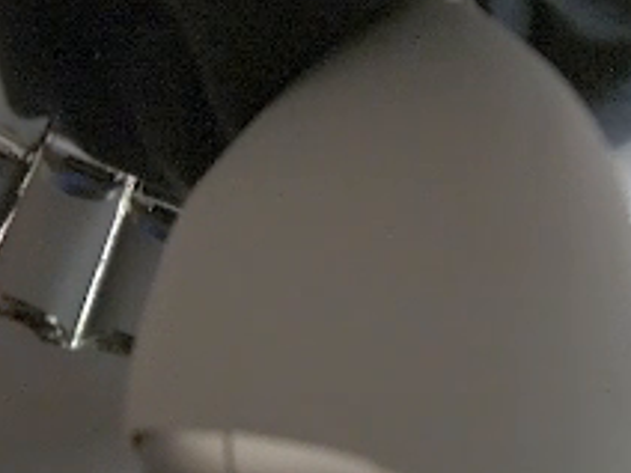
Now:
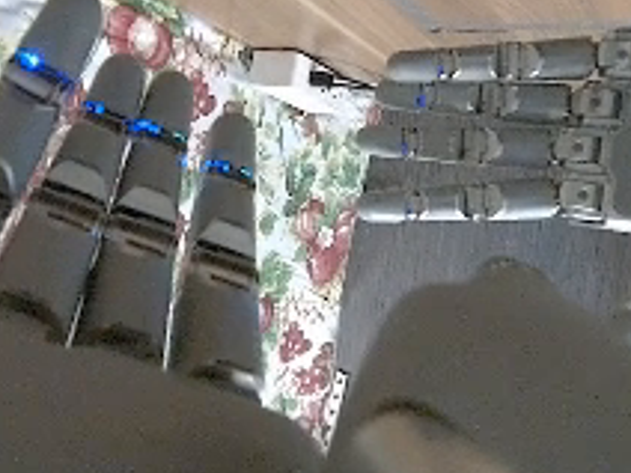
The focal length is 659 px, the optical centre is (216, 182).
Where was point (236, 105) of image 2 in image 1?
hidden
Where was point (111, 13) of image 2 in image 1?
out of view
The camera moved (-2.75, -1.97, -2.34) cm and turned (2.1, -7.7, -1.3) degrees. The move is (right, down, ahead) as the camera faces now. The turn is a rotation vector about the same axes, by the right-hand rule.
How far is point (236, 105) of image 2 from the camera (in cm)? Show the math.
Same point in image 1: hidden, so can't triangulate
Depth by eye ≈ 85.8 cm
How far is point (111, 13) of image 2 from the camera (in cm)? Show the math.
Same point in image 1: out of view, so can't triangulate
Depth by eye ≈ 68.1 cm
